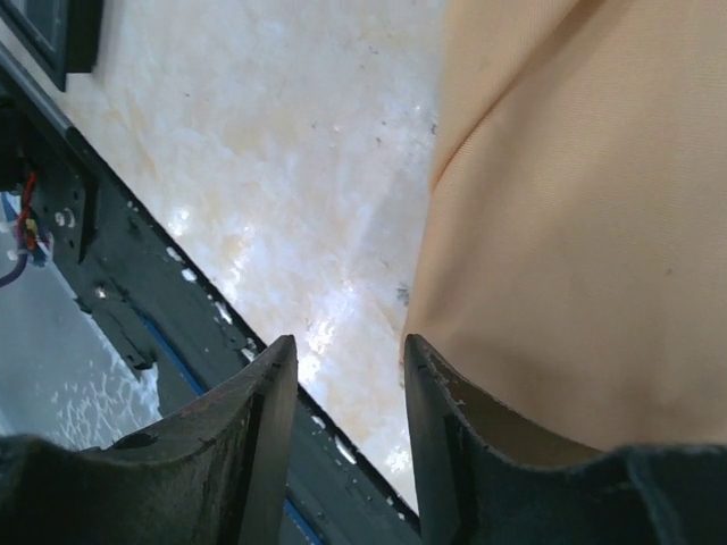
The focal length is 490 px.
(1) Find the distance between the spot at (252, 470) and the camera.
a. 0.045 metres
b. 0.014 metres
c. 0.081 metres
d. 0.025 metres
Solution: c
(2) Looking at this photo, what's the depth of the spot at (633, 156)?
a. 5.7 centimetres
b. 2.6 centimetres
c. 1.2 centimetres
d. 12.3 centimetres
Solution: d
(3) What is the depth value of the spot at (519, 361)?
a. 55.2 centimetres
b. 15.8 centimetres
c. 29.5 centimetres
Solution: b
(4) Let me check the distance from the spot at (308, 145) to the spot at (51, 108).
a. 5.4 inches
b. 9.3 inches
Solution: b
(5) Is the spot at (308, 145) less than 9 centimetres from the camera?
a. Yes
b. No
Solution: b
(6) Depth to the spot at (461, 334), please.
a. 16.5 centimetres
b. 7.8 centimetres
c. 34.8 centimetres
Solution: a
